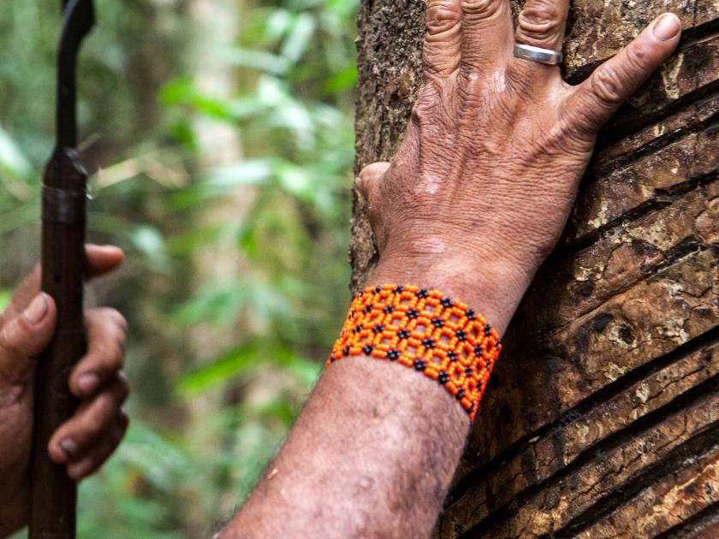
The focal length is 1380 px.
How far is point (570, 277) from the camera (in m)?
0.675
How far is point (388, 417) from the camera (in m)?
0.628
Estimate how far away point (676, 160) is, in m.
0.653
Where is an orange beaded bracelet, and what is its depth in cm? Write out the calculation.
Position in the image: (422, 338)
Edges: (350, 311), (494, 363)
Apparent span = sqrt((494 - 350)**2 + (363 - 311)**2) = 153 px
True span ~ 7.1 cm
Distance from the camera = focal length * true span / apparent span = 1380 * 7.1 / 153 = 64.0 cm
